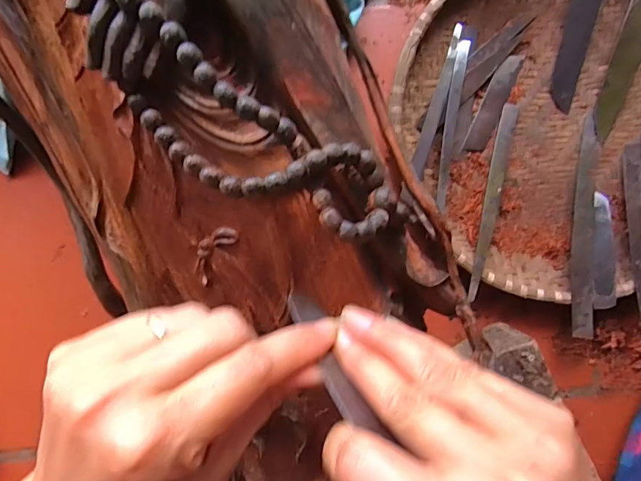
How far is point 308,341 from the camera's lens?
180mm

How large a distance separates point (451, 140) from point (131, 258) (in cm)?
31.0

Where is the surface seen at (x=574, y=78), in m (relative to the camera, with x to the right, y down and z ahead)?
(0.254, -0.161, 0.422)

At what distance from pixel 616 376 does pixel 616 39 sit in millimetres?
339

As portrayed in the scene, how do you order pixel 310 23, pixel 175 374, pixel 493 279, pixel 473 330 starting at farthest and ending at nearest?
pixel 493 279 > pixel 473 330 > pixel 310 23 > pixel 175 374

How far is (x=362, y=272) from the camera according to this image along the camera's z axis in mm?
227

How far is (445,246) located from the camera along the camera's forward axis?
0.856ft

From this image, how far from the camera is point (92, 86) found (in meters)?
0.205

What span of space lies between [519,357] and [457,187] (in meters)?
0.171

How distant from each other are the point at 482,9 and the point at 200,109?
13.89 inches

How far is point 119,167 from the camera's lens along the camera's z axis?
214mm

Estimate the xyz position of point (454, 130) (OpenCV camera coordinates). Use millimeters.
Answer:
(131, -106, 420)

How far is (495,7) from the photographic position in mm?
426

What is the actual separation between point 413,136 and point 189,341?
12.76 inches

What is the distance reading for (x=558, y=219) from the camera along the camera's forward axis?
0.428 m

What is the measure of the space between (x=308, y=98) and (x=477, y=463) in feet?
0.528

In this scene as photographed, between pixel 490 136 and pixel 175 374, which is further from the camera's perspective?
pixel 490 136

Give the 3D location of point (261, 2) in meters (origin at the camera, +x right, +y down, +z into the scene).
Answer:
(-0.023, -0.099, 0.189)

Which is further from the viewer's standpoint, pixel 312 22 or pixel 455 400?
pixel 312 22

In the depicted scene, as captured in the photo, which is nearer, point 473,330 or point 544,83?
point 473,330

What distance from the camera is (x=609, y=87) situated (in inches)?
16.43

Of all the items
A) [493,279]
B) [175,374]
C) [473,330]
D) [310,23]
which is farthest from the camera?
[493,279]

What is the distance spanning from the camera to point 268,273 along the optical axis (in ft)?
0.720
